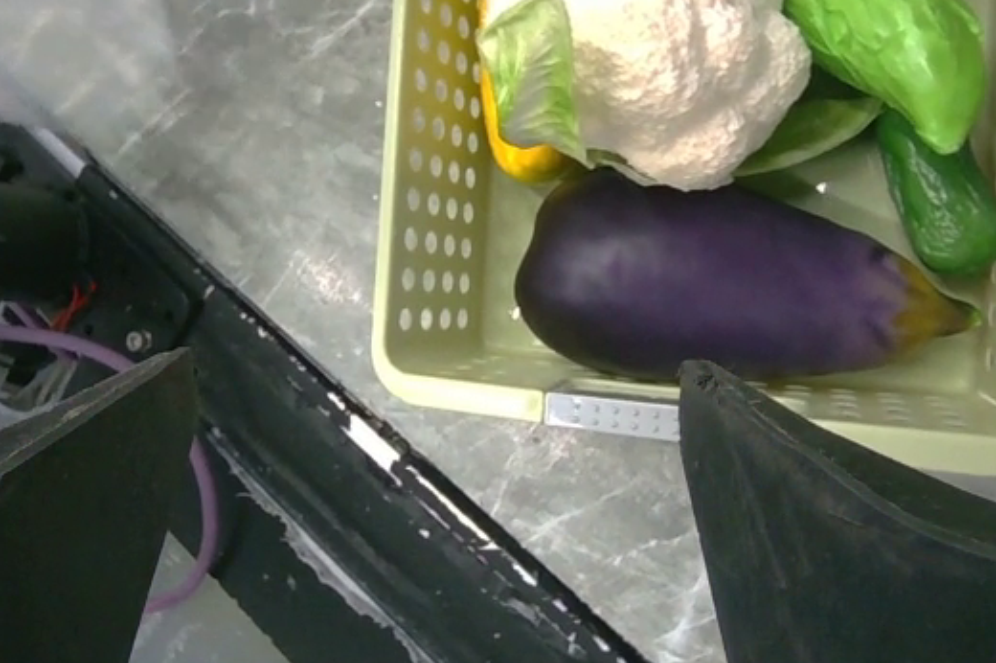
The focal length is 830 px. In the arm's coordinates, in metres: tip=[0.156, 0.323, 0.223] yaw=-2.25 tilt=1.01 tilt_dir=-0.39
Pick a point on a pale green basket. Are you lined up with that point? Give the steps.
Pale green basket: pixel (431, 196)
Where the gripper would land if lowered vertically: (630, 353)
Offset right in the image ≈ -0.077 m
Offset up in the image ≈ 0.060 m
Image right, in the arm's axes = (cos(yaw), sin(yaw)) = (cos(-2.25), sin(-2.25)) = (-0.628, -0.778)
Image up, in the arm's axes = (-sin(yaw), cos(yaw)) = (0.778, -0.628)
Move = offset right * image right + offset up * image up = -0.077 * (-0.628, -0.778) + 0.060 * (0.778, -0.628) = (0.095, 0.022) m
Target = tip + move = (0.156, 0.323) + (0.095, 0.022) = (0.251, 0.345) m
Length of the move = sqrt(0.095^2 + 0.022^2) = 0.098 m
Lined up (within 0.02 m)? 0.098 >= 0.02, so no
